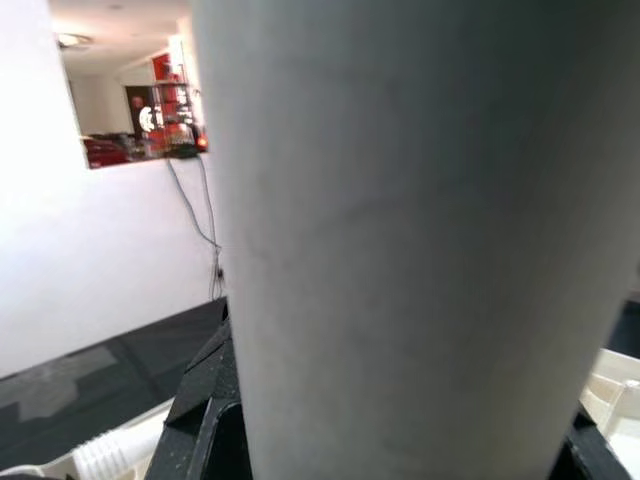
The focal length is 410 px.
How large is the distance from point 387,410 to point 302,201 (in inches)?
1.17

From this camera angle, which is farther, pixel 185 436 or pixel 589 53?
pixel 185 436

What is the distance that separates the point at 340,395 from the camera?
53mm

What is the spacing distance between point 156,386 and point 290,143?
0.500 meters

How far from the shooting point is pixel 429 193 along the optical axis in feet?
0.136

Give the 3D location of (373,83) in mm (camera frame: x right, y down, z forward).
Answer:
(5, -15, 39)

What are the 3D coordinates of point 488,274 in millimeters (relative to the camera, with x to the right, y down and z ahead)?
(18, 4, 44)

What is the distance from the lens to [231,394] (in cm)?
6.6

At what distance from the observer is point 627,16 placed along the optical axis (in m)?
0.036

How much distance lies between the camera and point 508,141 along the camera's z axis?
3.9 cm

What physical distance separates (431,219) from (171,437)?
0.052 m

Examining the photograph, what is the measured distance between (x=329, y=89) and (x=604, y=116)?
0.027 meters

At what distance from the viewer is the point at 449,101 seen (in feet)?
0.127

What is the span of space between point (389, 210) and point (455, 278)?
0.035 ft

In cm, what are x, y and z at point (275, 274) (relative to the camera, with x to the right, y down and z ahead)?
(-0.5, 0.5, 5.0)

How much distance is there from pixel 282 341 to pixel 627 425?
41.4cm

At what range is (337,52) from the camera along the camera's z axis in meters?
0.039

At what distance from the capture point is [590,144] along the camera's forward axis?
0.131 feet

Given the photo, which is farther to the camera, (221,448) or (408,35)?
(221,448)

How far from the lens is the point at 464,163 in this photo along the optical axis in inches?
1.57

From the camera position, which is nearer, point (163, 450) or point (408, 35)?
point (408, 35)
